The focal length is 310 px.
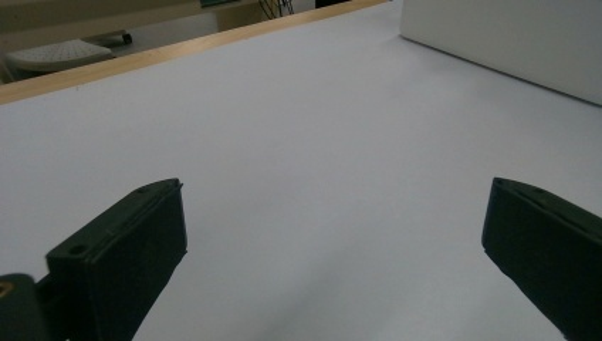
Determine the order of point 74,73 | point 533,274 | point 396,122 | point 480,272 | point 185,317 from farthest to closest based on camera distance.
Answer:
point 74,73 > point 396,122 > point 480,272 > point 185,317 > point 533,274

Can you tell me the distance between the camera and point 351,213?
203 millimetres

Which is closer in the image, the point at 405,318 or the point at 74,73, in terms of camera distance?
the point at 405,318

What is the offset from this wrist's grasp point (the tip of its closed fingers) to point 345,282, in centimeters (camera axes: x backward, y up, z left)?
(-5.4, -5.3, -1.5)

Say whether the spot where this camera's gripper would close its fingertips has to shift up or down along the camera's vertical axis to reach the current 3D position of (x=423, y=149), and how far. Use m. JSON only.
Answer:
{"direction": "up", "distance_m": 0.025}

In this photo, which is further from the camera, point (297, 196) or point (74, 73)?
point (74, 73)

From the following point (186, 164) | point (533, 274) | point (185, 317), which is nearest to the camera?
point (533, 274)

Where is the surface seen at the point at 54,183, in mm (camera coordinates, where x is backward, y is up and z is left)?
(-214, -9, 173)

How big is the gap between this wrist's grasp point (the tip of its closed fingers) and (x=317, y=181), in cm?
11.1

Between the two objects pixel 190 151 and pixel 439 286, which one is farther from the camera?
pixel 190 151

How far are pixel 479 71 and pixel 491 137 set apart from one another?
0.448 feet

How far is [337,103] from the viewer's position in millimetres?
303

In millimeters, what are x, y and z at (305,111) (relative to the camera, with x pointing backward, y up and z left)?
(-291, 56, -4)

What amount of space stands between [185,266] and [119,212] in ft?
0.373

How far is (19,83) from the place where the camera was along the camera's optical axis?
1.154 ft

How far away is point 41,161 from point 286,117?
0.194 metres

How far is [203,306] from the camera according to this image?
0.156 meters

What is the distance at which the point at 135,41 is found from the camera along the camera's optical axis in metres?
1.902

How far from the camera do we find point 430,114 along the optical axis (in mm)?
294

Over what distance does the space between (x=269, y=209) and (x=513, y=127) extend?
240mm

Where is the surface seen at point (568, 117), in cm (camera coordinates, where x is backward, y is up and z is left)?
(-29.7, 5.2, -25.9)

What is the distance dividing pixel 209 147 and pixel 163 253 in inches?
7.07

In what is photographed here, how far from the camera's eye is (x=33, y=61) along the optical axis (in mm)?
1453

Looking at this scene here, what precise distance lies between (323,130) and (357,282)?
0.141 metres

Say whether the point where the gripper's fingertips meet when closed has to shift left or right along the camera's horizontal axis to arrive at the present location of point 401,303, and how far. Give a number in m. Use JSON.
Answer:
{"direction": "right", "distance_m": 0.042}

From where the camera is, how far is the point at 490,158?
249 mm

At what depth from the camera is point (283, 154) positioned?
0.245 metres
